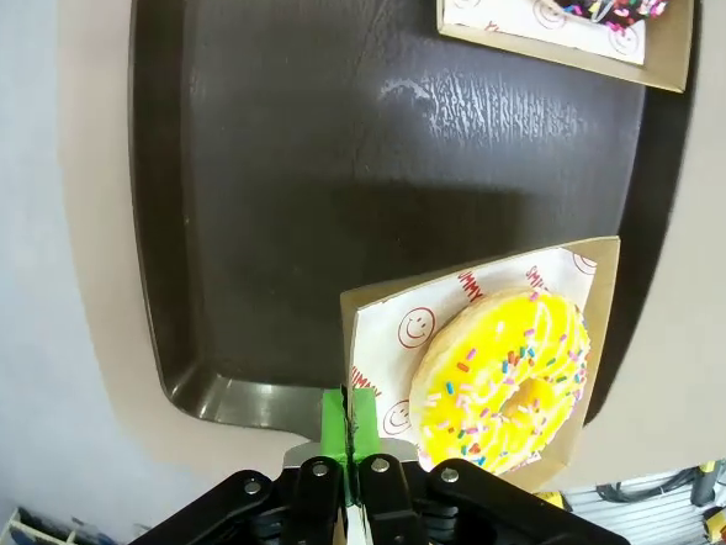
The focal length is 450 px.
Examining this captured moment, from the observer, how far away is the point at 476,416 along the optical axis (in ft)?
0.527

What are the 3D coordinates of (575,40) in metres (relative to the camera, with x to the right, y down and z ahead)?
(0.106, -0.117, 0.185)

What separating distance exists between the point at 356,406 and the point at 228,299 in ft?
0.505

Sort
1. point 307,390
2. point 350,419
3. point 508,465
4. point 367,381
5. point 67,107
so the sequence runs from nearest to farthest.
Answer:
point 350,419, point 367,381, point 508,465, point 67,107, point 307,390

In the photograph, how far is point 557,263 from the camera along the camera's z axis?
0.166 m

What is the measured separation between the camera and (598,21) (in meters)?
0.161

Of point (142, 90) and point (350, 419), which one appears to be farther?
point (142, 90)

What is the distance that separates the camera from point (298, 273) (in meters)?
0.248

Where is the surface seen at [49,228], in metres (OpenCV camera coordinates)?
(-0.203, -0.028, 0.238)

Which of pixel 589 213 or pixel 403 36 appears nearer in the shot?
pixel 403 36

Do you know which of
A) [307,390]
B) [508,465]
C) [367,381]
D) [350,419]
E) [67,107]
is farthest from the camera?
[307,390]

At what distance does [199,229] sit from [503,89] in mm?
179

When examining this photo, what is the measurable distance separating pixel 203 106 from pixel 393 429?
179 mm

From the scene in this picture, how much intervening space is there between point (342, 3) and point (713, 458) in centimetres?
53.1

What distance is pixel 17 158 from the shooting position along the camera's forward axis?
0.712ft

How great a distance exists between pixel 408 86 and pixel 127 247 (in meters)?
0.185

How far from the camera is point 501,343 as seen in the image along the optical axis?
0.155m

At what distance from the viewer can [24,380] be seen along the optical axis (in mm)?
328

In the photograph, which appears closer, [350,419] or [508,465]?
[350,419]

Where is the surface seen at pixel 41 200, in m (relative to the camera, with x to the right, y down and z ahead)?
(-0.205, -0.046, 0.230)

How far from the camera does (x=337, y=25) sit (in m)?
0.193

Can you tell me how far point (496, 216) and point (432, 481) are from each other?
16.9 cm

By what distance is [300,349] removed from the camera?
270 mm
